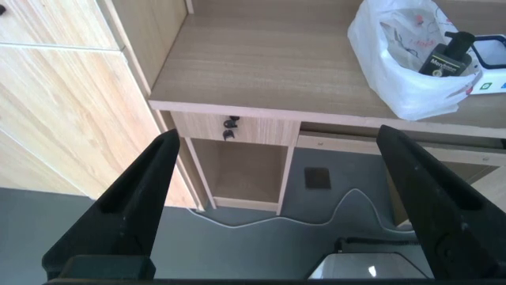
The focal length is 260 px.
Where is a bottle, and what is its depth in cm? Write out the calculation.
Position in the image: (448, 60)
Endpoints: (436, 46), (466, 67)
Apparent span = sqrt((466 - 436)^2 + (67 - 46)^2) = 37 px
Real span: about 5.9 cm
Depth = focal length * real span / apparent span = 260 * 5.9 / 37 = 41.5 cm
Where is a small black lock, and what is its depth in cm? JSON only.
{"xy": [229, 133], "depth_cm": 57.0}
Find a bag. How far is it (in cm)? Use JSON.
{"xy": [398, 28], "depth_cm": 62.9}
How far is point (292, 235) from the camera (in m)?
1.055
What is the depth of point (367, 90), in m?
0.537
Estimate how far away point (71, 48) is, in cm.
44.2
